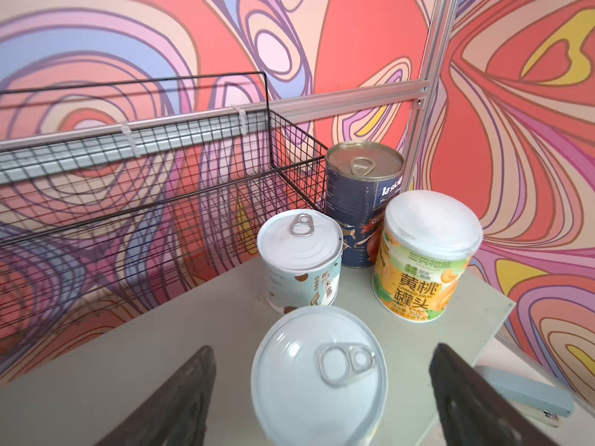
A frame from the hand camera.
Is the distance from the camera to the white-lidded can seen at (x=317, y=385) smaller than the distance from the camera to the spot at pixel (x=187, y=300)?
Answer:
yes
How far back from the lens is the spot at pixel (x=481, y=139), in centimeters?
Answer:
~49.4 cm
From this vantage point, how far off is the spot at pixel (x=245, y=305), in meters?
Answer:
~0.246 m
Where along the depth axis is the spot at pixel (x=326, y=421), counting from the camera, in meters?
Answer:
~0.124 m
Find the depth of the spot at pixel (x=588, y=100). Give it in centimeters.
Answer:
~34.2 cm
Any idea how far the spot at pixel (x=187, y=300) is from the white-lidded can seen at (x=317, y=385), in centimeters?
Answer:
~16.5 cm
